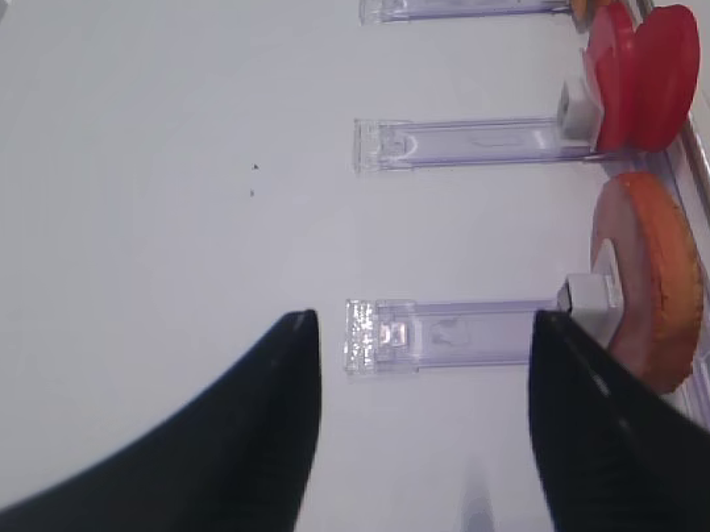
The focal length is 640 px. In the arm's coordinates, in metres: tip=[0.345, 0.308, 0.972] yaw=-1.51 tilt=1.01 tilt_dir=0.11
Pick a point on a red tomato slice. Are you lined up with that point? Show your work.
Red tomato slice: pixel (665, 37)
Spot straight below the gripper: (458, 523)
Offset right in the image ≈ 0.118 m
Offset up in the image ≈ 0.207 m
Image right, in the arm's axes = (cos(yaw), sin(yaw)) = (cos(-1.51), sin(-1.51)) = (0.061, -0.998)
Image up, in the arm's axes = (-sin(yaw), cos(yaw)) = (0.998, 0.061)
Move = offset right · image right + offset up · image up = 0.118 · (0.061, -0.998) + 0.207 · (0.998, 0.061) = (0.214, -0.105) m
New position = tip + move = (0.345, 0.308) + (0.214, -0.105) = (0.559, 0.203) m
Distance to move = √(0.214² + (-0.105)²) = 0.238 m
Lined up (within 0.02 m)? 0.238 ≥ 0.02, so no
